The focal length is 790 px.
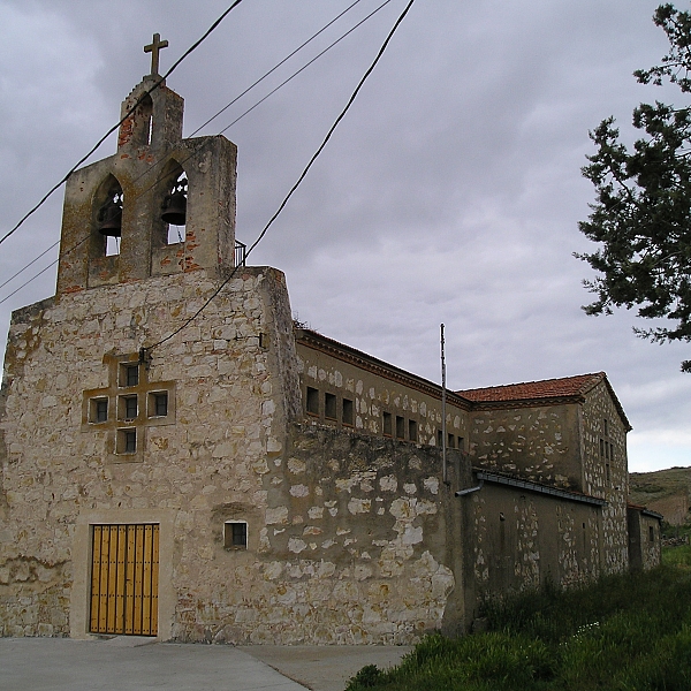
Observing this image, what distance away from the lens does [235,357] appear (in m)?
14.0

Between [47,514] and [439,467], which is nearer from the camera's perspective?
[439,467]

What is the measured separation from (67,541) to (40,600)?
1.18 metres

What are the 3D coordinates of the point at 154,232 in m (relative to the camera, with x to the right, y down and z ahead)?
(-3.65, -2.17, 15.23)

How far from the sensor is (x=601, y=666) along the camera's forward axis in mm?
8953

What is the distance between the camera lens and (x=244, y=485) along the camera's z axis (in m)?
13.5

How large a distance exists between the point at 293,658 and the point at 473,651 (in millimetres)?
3083

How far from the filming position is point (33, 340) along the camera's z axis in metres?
16.0

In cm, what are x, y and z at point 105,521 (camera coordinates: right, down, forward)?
(-436, 319, 1441)

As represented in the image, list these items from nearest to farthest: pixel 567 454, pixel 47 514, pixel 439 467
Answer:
pixel 439 467, pixel 47 514, pixel 567 454

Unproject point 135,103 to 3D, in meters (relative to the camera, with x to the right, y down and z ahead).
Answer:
(-4.17, -4.80, 15.75)

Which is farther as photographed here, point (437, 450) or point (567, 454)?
point (567, 454)

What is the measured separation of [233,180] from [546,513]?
32.5 feet

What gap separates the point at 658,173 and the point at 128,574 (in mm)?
11660

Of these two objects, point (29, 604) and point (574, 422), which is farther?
point (574, 422)

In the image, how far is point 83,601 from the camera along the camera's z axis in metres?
14.2

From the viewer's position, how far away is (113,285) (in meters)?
15.4

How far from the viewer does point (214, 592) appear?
1330 centimetres

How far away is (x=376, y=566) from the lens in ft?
41.1

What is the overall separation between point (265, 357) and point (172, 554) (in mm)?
3777

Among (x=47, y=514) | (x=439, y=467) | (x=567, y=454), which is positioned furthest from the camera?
(x=567, y=454)

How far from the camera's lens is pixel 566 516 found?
19594 mm

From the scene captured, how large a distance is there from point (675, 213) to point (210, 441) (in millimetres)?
8788
